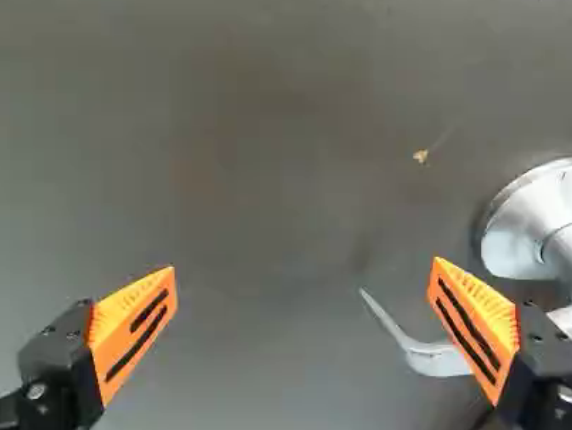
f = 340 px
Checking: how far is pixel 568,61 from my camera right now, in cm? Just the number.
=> 14.6
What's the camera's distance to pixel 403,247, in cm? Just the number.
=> 20.7
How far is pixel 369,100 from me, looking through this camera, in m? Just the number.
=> 0.157
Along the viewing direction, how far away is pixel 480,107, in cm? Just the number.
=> 15.8
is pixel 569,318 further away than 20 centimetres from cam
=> Nope.
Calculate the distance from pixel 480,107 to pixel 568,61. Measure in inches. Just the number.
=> 1.6
